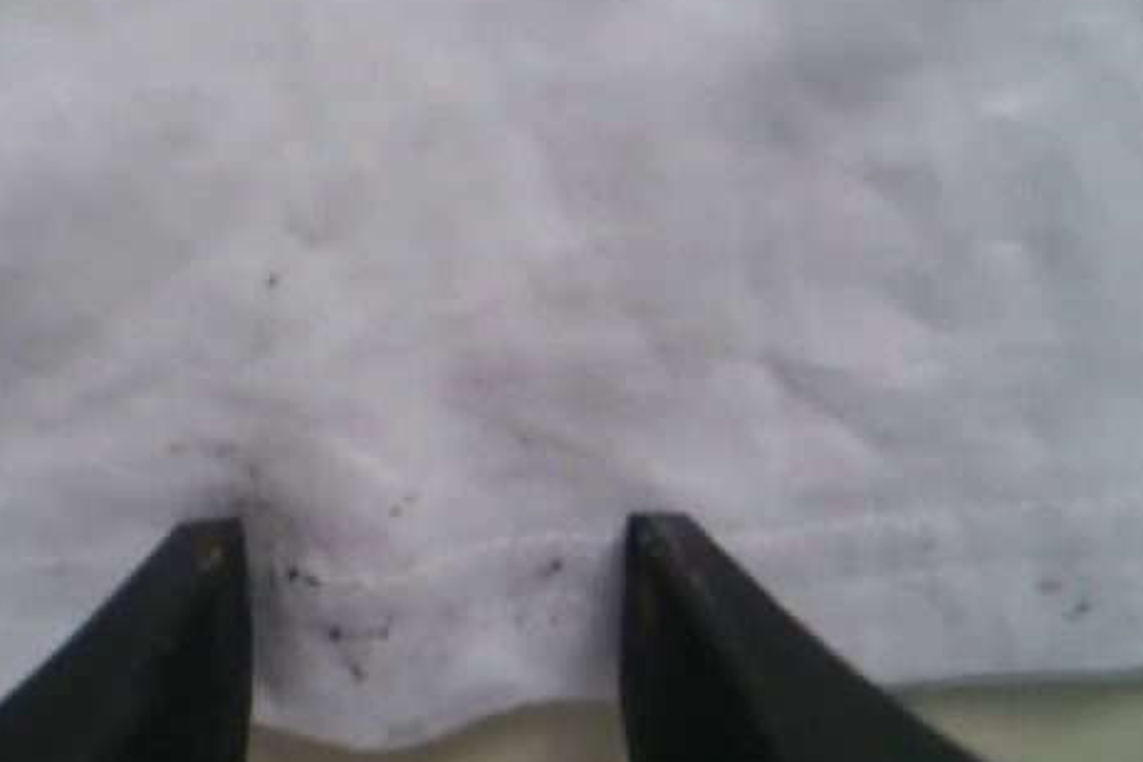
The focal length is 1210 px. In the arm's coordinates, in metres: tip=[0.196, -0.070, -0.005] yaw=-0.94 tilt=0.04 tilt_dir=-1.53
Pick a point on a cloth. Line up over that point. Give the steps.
Cloth: at (431, 159)
Going straight down, the gripper lands at: (440, 602)
Gap right in the picture ~ 0.000 m
Gap up in the picture ~ 0.044 m
Picture right, in the arm's axes = (cos(yaw), sin(yaw)) = (cos(-0.94), sin(-0.94)) = (0.590, -0.808)
Picture up, in the arm's axes = (-sin(yaw), cos(yaw)) = (0.808, 0.590)
Move = gap right * picture right + gap up * picture up = 0.000 * (0.590, -0.808) + 0.044 * (0.808, 0.590) = (0.036, 0.026) m
New position = tip + move = (0.196, -0.070) + (0.036, 0.026) = (0.232, -0.044) m
Length of the move = sqrt(0.036**2 + 0.026**2) = 0.044 m
Lined up already (within 0.02 m)? 0.044 >= 0.02, so no
